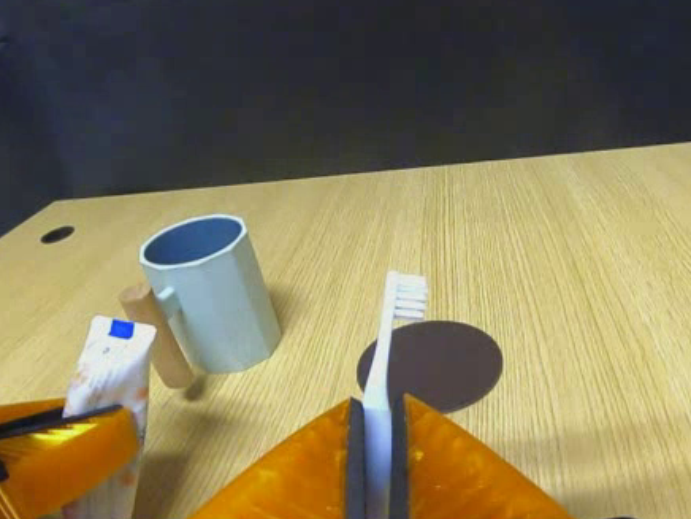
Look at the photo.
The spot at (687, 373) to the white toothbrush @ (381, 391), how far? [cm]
19.6
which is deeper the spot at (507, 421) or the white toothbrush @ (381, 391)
spot at (507, 421)
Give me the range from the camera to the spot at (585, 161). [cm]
49.8
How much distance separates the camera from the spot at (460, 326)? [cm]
31.7
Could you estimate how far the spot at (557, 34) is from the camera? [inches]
17.3
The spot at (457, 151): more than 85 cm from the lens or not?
nope
